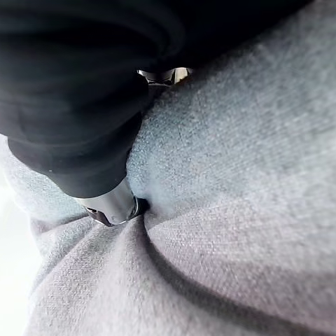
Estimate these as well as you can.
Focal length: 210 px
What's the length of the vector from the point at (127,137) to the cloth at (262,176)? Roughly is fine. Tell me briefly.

The distance is about 4 cm.

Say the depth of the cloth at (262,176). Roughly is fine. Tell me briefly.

5 cm, roughly.

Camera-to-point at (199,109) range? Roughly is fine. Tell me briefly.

Its depth is about 7 cm.

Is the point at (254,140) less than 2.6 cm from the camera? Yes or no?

No.

